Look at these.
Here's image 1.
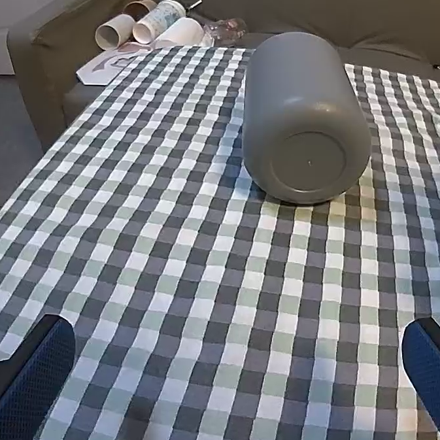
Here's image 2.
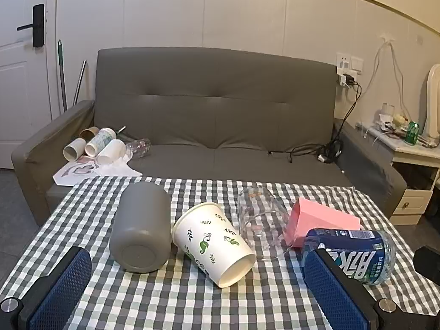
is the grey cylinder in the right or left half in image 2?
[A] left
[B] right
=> A
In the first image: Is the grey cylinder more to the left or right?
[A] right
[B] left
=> A
